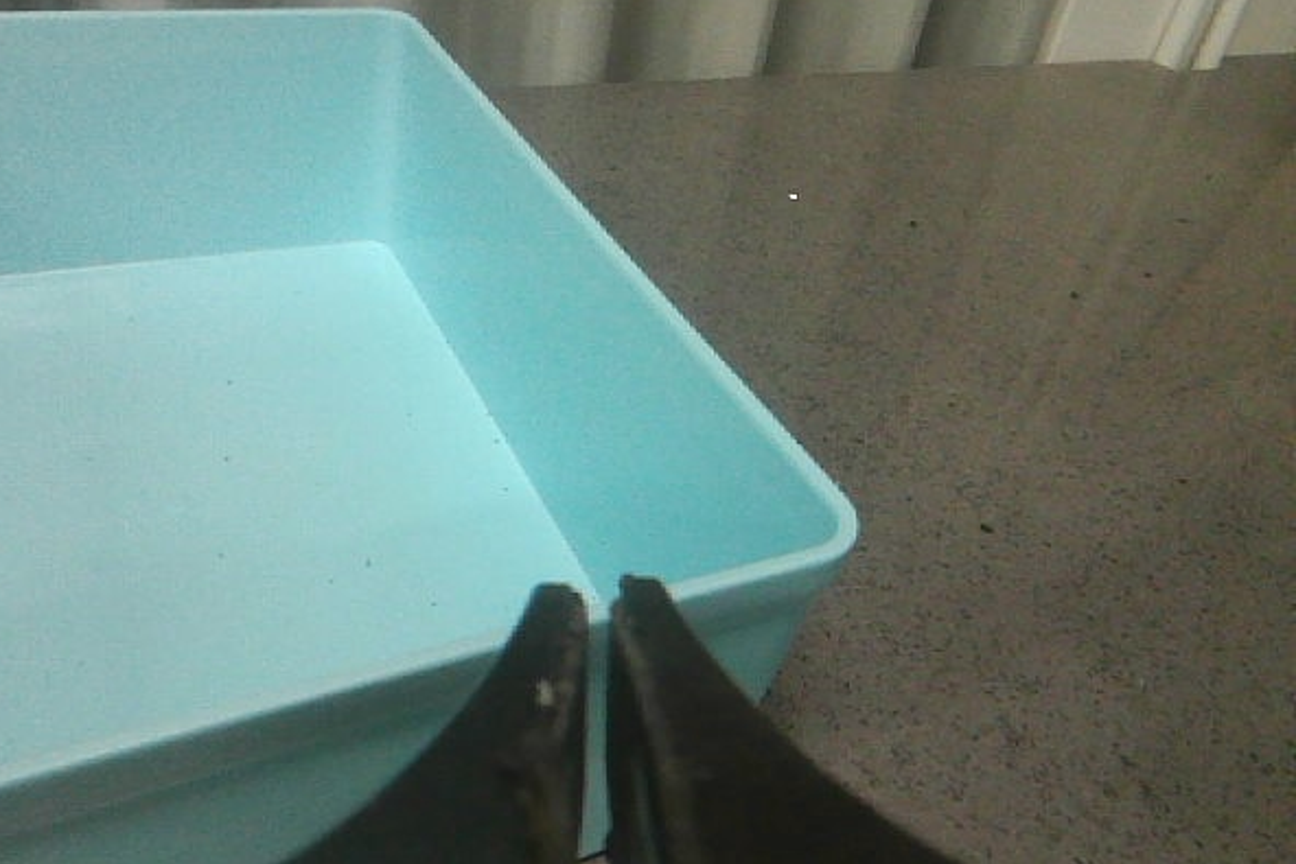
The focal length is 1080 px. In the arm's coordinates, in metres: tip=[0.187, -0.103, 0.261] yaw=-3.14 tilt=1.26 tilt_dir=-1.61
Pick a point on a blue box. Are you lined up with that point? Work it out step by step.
Blue box: pixel (281, 372)
Spot straight below the gripper: below the picture
Error right in the picture: about -0.086 m
Error up in the picture: about 0.237 m
Picture right, in the arm's axes = (cos(yaw), sin(yaw)) = (cos(-3.14), sin(-3.14)) = (-1.000, -0.002)
Picture up, in the arm's axes = (-sin(yaw), cos(yaw)) = (0.002, -1.000)
Move = error right * picture right + error up * picture up = -0.086 * (-1.000, -0.002) + 0.237 * (0.002, -1.000) = (0.086, -0.237) m
New position = tip + move = (0.187, -0.103) + (0.086, -0.237) = (0.273, -0.340) m
Length of the move = sqrt(0.086^2 + (-0.237)^2) = 0.252 m
Lined up (within 0.02 m)? 0.252 >= 0.02, so no
